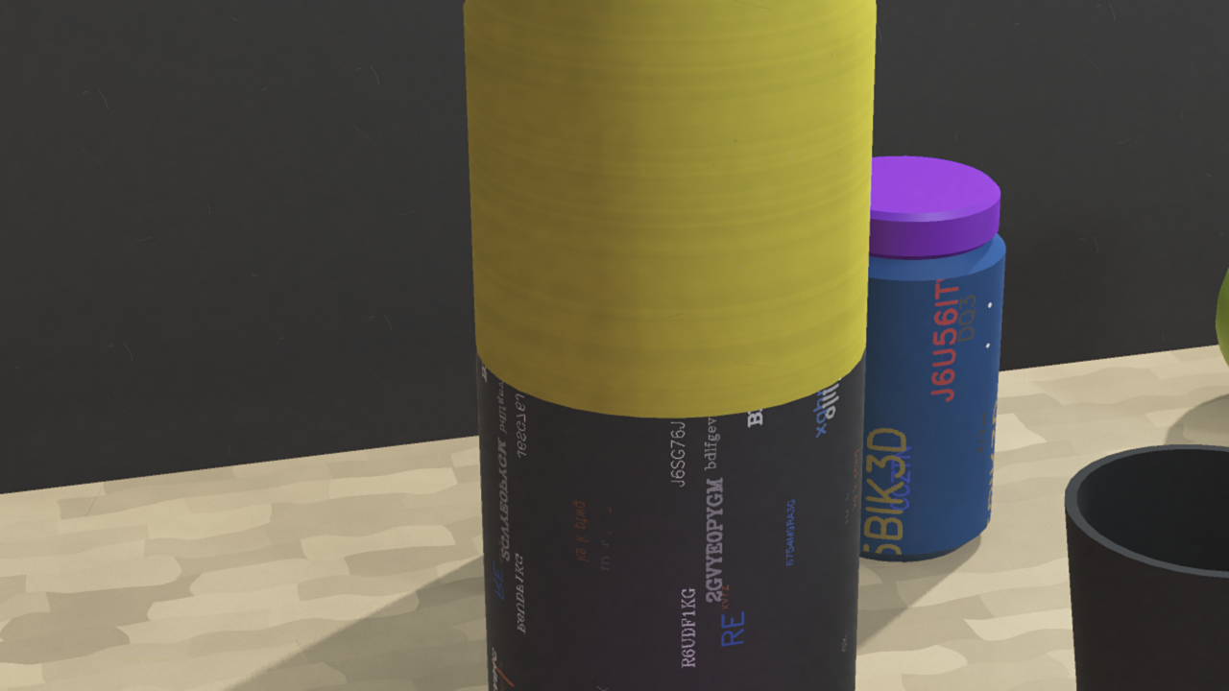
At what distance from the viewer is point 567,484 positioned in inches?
20.36

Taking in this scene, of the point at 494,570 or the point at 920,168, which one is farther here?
the point at 920,168

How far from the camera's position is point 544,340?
50.7 centimetres

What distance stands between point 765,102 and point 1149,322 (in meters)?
0.603

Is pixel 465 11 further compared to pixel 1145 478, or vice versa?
pixel 1145 478

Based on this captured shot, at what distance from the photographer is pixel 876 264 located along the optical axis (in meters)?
0.730

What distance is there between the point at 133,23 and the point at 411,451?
0.191 meters

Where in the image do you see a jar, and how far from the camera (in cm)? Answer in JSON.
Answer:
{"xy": [929, 358], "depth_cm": 73.7}

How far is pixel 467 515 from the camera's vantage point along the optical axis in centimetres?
80.4

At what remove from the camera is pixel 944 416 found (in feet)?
2.447

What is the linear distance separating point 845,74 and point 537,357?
8.8 cm

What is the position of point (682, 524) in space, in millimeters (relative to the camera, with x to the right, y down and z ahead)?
(14, 38, 514)

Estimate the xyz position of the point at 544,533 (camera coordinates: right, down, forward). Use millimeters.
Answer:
(-15, 41, 526)

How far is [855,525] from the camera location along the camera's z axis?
54.7 cm

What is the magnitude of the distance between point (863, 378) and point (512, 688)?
0.353 feet

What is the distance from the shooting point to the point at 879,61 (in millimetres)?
968

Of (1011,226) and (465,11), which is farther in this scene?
(1011,226)

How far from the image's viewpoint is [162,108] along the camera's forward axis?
0.899 metres
